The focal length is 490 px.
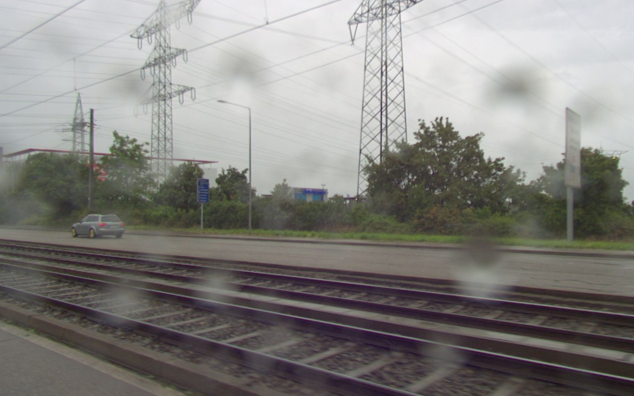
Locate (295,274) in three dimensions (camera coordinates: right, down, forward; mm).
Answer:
(-513, 1823, 12063)

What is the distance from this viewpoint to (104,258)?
701 inches

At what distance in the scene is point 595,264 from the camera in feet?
48.0

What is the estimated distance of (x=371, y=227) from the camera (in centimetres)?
3272

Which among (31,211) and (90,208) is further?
(31,211)

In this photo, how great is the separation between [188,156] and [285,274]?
2763 cm

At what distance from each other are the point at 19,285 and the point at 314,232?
2414 centimetres

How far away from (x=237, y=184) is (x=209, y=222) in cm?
2055

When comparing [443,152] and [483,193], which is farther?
[443,152]

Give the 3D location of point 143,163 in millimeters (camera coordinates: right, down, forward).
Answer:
(-17179, -3363, 49352)

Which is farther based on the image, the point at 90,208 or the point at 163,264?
the point at 90,208

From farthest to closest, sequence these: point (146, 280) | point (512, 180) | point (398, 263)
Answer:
point (512, 180)
point (398, 263)
point (146, 280)

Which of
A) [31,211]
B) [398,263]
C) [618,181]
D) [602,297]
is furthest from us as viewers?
[31,211]

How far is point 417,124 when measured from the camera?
123 feet

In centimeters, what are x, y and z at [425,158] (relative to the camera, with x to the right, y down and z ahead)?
(794, -278, 3559)

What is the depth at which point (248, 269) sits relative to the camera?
13.1 meters

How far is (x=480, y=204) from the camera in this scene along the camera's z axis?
35.7 m

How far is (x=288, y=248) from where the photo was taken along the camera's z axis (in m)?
23.3

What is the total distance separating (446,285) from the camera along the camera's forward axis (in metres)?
9.48

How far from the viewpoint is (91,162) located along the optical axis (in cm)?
4968

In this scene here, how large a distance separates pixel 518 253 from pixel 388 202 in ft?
55.8

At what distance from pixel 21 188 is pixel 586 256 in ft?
265

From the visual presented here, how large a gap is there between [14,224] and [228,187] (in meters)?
27.3
